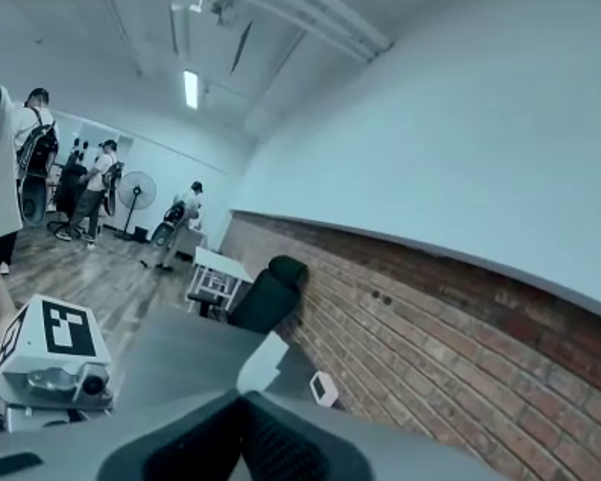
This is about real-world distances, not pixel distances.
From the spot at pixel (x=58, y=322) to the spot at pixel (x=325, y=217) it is 1.2 metres.
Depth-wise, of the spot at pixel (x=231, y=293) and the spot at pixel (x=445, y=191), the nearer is the spot at pixel (x=445, y=191).
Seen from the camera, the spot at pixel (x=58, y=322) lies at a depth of 0.1 metres.
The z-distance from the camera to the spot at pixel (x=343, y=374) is 0.9 metres.
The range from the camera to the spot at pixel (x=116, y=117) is 3.6 metres.
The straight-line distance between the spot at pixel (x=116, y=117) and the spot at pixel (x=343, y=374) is 5.7 metres.
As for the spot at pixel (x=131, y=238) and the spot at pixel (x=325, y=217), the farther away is the spot at pixel (x=131, y=238).
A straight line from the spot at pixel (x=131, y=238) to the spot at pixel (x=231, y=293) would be 3.3 metres long.
